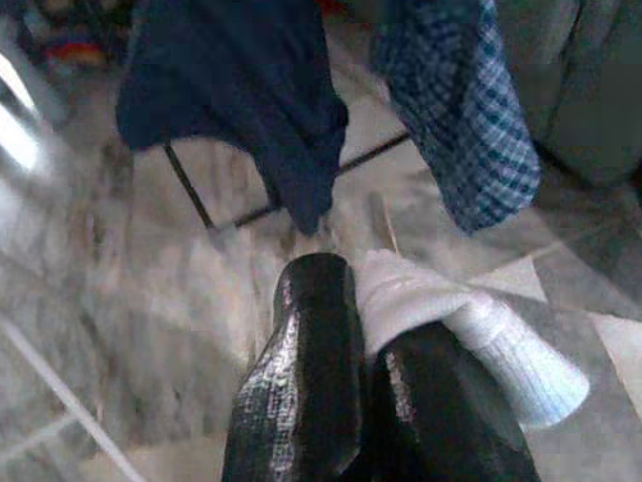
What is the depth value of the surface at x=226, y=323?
91.6 centimetres

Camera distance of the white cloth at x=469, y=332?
6.7 centimetres

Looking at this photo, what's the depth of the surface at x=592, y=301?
85.0 centimetres

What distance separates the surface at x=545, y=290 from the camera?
87.0 centimetres

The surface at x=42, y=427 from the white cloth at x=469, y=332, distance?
100.0 centimetres

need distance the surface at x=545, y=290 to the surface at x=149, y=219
77.4 centimetres

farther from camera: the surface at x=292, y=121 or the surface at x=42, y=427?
the surface at x=42, y=427

